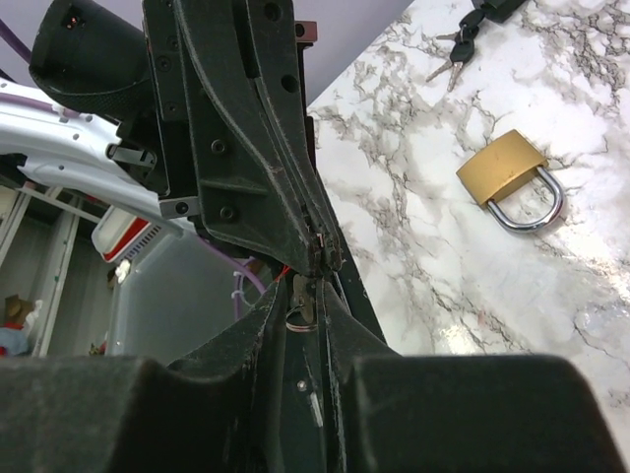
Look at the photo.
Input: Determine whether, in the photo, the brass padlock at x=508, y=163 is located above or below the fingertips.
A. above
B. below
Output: A
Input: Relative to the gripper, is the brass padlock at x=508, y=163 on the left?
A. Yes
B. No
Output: B
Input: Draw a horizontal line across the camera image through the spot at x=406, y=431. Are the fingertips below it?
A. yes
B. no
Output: B
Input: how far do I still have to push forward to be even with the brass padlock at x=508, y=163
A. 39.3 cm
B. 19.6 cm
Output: B
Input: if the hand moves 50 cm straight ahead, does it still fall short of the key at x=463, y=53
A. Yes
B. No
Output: B
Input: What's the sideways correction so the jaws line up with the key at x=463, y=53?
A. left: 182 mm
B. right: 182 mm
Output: B
